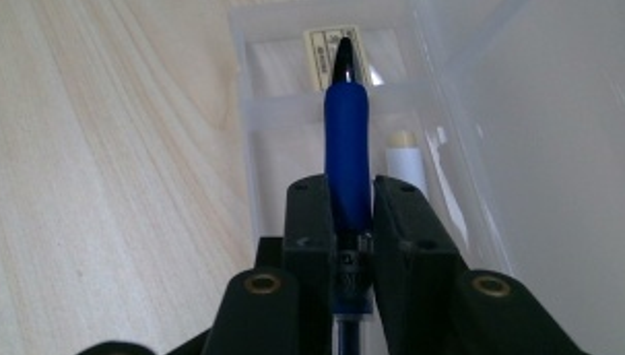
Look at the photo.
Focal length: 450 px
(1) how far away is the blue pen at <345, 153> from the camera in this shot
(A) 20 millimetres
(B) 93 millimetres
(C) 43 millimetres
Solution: (B) 93 millimetres
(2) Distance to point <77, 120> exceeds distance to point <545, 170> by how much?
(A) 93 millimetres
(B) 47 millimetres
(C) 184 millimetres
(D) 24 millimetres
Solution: (B) 47 millimetres
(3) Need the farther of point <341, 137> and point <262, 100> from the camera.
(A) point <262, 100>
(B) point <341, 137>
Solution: (A) point <262, 100>
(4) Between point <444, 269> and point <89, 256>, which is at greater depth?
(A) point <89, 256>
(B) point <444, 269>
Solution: (A) point <89, 256>
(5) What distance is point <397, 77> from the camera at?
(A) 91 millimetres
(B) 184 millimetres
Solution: (B) 184 millimetres
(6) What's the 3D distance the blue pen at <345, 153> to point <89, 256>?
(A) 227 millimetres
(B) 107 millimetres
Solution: (B) 107 millimetres
